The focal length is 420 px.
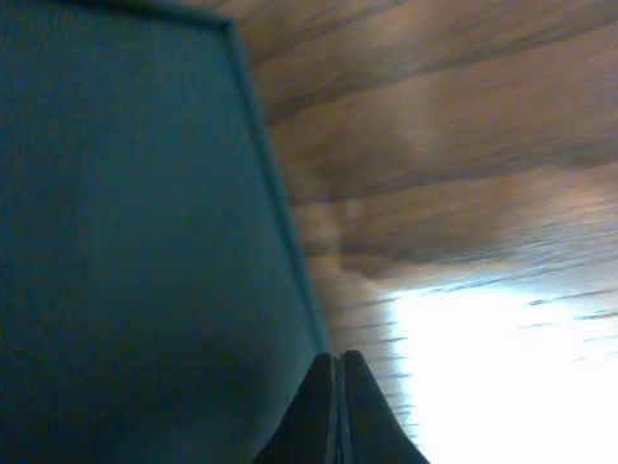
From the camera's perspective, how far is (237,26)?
0.105m

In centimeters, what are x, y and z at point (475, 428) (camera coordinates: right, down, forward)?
(4.6, 5.5, 11.3)

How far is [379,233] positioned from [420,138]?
0.086 feet

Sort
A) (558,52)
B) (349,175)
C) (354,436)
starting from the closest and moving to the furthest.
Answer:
(354,436)
(558,52)
(349,175)

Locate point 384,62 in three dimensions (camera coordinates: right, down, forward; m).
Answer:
(0.017, -0.038, 0.094)

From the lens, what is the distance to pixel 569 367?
0.097 metres

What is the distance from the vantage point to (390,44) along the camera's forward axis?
92mm

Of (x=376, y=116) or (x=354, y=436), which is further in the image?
(x=376, y=116)

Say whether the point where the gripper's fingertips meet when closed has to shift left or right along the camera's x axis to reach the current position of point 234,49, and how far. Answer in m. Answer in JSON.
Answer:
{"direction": "left", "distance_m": 0.023}

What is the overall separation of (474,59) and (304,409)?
0.076 metres

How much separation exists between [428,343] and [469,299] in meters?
0.017

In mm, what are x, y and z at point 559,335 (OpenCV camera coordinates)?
(60, 25, 96)

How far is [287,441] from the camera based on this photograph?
0.058m

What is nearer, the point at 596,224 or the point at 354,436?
the point at 354,436

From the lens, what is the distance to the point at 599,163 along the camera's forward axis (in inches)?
3.24

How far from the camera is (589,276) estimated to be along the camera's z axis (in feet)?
0.294

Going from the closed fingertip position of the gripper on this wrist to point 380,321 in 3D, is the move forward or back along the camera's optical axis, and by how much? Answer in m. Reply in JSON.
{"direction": "forward", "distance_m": 0.020}

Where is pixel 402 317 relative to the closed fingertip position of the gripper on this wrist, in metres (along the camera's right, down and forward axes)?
(0.020, -0.011, 0.017)

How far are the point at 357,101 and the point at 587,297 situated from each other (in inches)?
2.75

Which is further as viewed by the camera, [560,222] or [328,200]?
[328,200]

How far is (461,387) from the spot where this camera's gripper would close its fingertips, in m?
0.040

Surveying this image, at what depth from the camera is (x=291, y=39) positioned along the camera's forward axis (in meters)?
0.101

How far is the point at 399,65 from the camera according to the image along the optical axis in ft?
0.303

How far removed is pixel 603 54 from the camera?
0.077m

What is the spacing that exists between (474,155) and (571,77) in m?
0.024

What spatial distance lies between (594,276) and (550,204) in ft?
0.063

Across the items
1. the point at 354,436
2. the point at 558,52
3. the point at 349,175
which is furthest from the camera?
the point at 349,175
